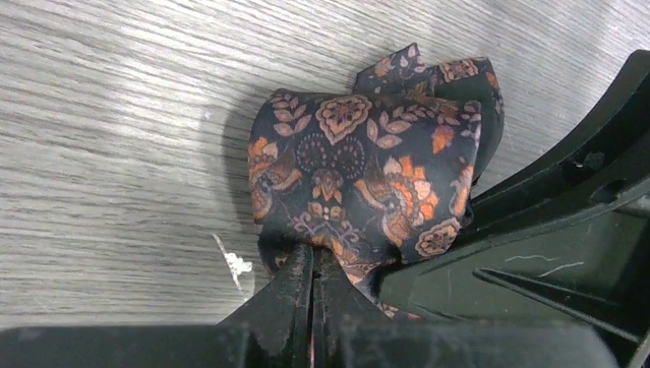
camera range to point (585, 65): 234mm
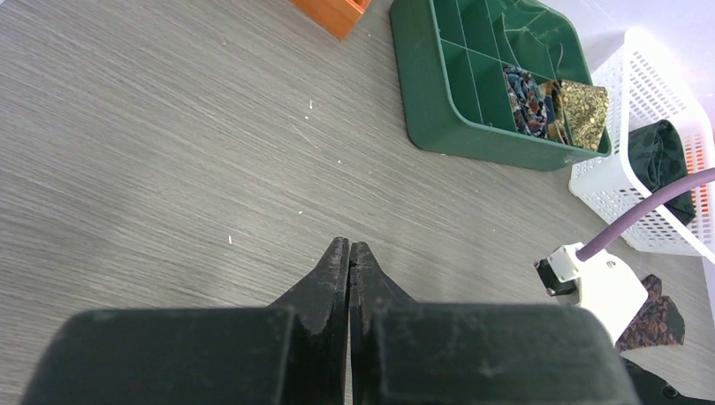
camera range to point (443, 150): 458mm
